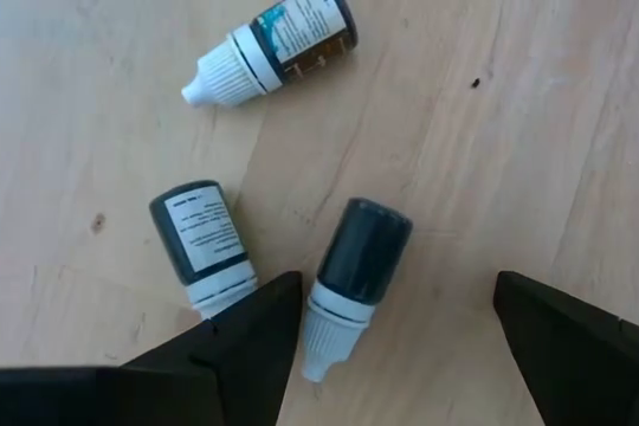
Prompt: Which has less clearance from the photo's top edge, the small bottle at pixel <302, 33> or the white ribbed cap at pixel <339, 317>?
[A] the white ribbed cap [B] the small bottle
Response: B

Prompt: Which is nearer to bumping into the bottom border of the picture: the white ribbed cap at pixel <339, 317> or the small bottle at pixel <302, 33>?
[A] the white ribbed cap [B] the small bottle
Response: A

